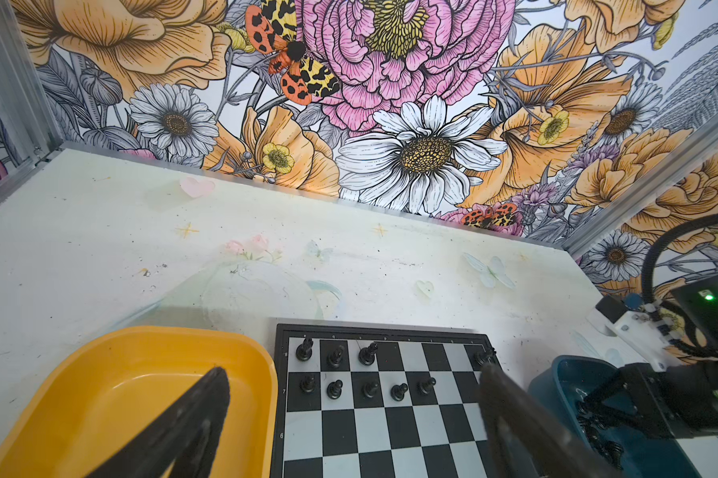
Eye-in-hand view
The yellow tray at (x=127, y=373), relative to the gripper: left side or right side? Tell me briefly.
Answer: Left!
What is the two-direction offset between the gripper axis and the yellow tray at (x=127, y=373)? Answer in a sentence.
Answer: The gripper should go 21.0 cm to the left and 13.5 cm down.
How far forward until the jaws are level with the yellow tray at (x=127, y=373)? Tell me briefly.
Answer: 10.8 cm.
